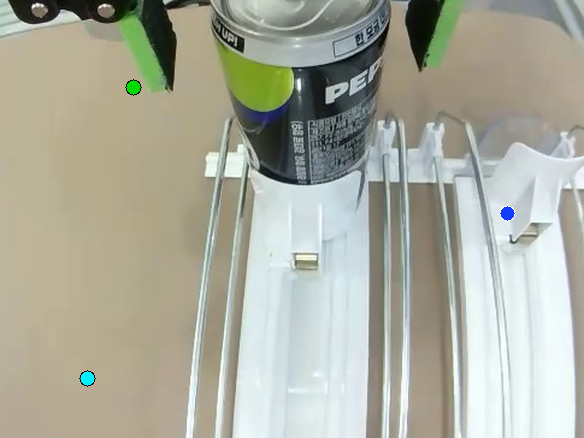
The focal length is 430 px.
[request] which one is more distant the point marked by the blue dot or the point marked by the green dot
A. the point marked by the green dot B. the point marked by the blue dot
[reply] A.
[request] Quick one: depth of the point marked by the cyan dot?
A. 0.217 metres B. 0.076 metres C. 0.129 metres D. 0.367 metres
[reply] A.
